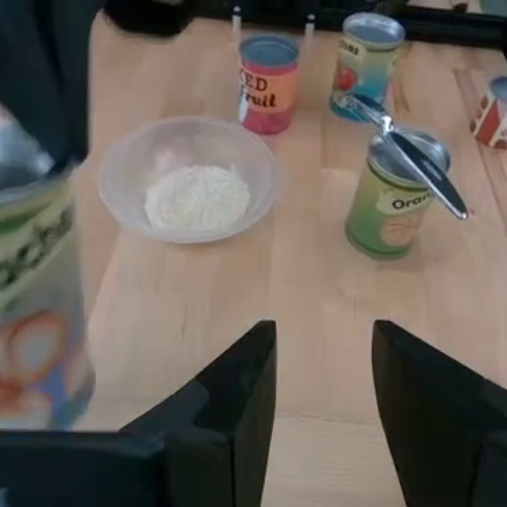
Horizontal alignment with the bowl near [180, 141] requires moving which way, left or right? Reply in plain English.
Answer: The bowl? left.
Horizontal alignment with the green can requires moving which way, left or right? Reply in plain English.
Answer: The green can? right.
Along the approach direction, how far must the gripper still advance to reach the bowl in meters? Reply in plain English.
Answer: 0.37 m along the approach axis.
